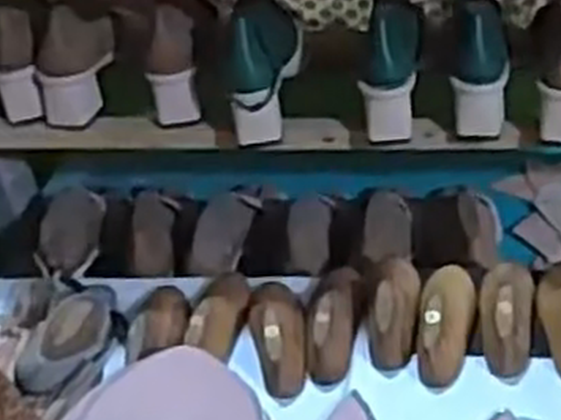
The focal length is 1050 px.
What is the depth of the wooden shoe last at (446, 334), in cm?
98.3
